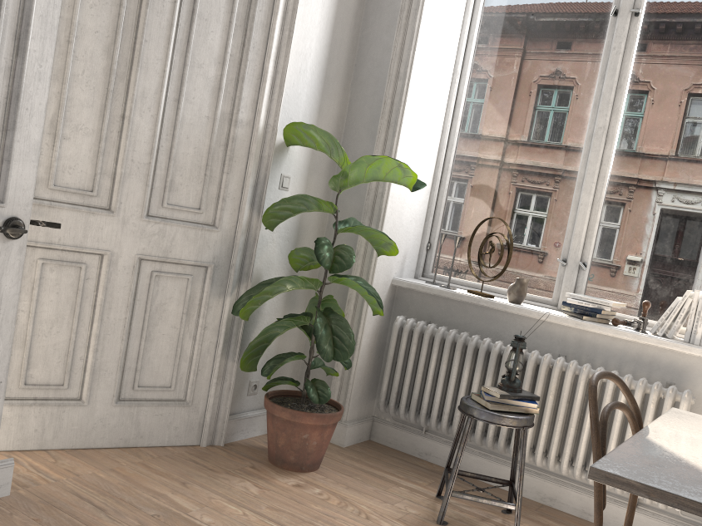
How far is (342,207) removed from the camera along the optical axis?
4070 millimetres

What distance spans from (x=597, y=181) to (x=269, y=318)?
72.5 inches

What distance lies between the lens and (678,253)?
361cm

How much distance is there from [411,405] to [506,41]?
6.82ft

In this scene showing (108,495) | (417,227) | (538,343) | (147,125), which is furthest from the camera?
(417,227)

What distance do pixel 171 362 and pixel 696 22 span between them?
3018mm

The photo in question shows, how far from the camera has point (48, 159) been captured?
3.04 meters

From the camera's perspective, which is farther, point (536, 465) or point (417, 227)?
point (417, 227)

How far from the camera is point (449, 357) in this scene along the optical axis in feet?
12.6

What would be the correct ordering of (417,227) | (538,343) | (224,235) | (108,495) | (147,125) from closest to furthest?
(108,495)
(147,125)
(224,235)
(538,343)
(417,227)

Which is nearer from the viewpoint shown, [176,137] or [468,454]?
[176,137]

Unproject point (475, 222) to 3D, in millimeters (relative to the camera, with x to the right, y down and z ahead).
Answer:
(704, -230, 4189)

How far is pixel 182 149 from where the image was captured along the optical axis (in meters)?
3.34

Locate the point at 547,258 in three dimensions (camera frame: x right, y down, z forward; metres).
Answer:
(1.05, -0.02, 3.96)

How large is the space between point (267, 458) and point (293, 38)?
2.03m

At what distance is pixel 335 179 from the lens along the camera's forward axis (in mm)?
3493

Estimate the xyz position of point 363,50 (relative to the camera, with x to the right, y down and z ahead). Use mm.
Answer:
(65, -1158, 4040)

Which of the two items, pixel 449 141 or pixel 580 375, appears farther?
pixel 449 141

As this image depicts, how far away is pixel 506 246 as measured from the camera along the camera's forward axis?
13.4ft

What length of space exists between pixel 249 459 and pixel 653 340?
1970mm

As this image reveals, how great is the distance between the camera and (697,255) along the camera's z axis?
357 cm

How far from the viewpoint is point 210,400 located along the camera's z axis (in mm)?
3575

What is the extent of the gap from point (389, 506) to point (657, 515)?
125 cm
